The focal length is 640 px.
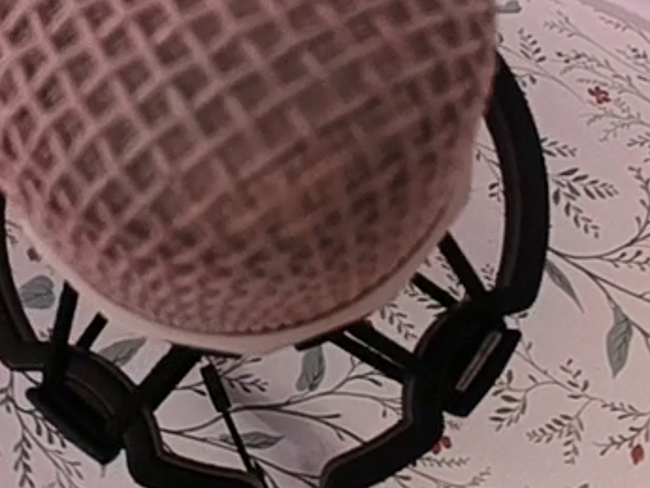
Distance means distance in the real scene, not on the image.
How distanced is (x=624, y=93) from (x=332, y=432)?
29.0cm

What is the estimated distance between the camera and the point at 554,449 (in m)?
0.291

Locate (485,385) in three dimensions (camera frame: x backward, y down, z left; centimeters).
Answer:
(-10.2, 2.3, -2.6)

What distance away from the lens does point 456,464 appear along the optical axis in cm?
28.8

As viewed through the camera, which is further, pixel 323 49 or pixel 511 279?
pixel 511 279

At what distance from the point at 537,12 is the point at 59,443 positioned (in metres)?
0.406

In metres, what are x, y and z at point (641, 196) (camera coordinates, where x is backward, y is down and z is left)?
(-0.356, -0.027, -0.192)

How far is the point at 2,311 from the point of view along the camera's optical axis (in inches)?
3.32

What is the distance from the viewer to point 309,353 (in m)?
0.309

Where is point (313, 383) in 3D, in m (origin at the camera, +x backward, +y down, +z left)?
(-0.303, 0.067, 0.006)

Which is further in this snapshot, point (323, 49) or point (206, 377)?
point (206, 377)

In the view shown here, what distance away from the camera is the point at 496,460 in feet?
0.948

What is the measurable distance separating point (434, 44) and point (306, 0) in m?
0.013

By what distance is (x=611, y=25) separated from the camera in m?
0.419

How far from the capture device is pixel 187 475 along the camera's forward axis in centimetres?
8.6

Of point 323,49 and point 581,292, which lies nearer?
point 323,49

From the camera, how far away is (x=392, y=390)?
0.302 m

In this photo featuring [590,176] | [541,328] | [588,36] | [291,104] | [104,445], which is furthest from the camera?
[588,36]

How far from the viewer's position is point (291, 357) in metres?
0.308

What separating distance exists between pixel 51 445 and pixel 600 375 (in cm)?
27.7

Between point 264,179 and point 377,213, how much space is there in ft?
0.041

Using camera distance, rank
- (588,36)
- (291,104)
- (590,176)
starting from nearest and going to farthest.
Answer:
(291,104) → (590,176) → (588,36)
